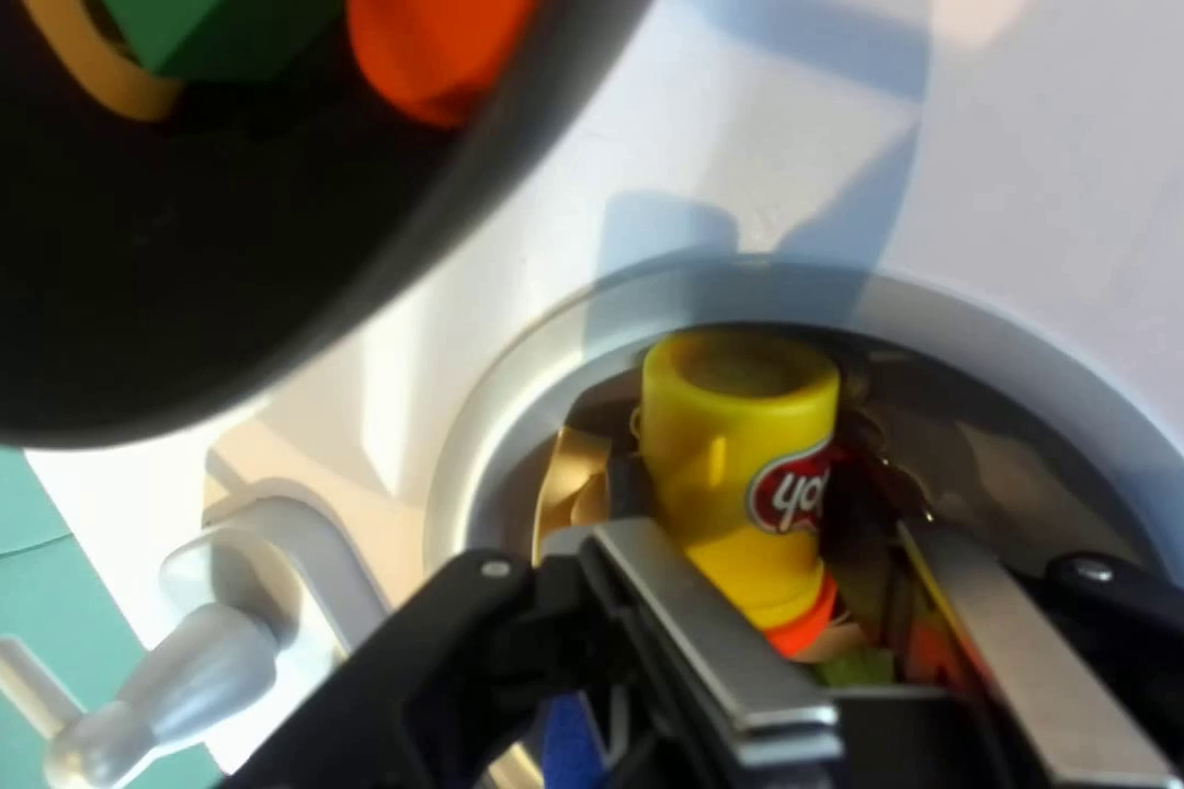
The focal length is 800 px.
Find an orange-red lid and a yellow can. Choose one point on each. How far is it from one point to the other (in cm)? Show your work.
Orange-red lid: pixel (434, 45), depth ≈ 10.0 cm
Yellow can: pixel (741, 387), depth ≈ 14.0 cm
Difference across the image ≈ 6.2 cm
Depth difference = 14.0 - 10.0 = 4.0 cm
Distance = √(difference across the image² + depth difference²) = √(6.2² + 4.0²) = 7.4 cm
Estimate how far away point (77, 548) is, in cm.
116.3
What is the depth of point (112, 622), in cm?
118.2
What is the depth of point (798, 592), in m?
0.155
